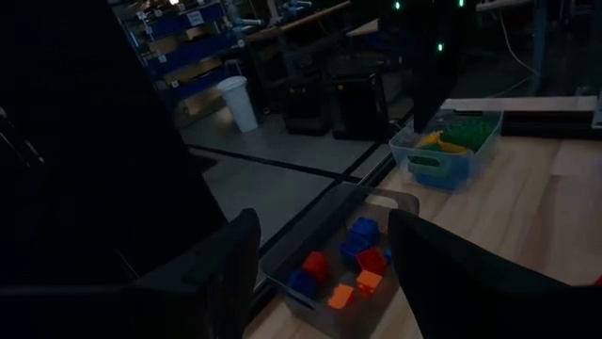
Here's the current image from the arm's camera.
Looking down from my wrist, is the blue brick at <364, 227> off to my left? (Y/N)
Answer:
N
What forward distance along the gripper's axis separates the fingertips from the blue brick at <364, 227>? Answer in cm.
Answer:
30.6 cm
